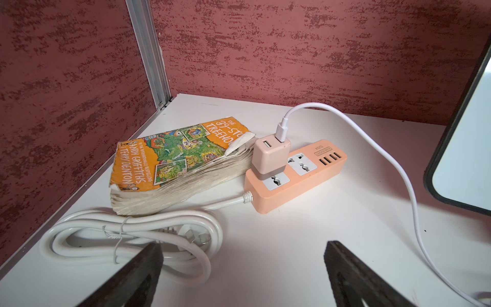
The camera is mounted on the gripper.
Does the hand's line of travel pass the charger block @ column 271, row 156 at a distance of 0.75 inches or less?
=> No.
Lateral offset, tool tip to the worn paperback book @ column 170, row 156? (in inches) Round it.
=> Left 4 inches.
Compute the lateral displacement of the peach power strip @ column 297, row 183 from the center of the fingertips. (in inches) Round it.
=> Right 3 inches.
How far to go forward till I'm level with the peach power strip @ column 297, row 183? (in inches) Round it.
=> 5 inches.
How far in front of the end effector tip, along its axis, is the charger block @ column 271, row 156? (in inches) Round it.
=> 4 inches.
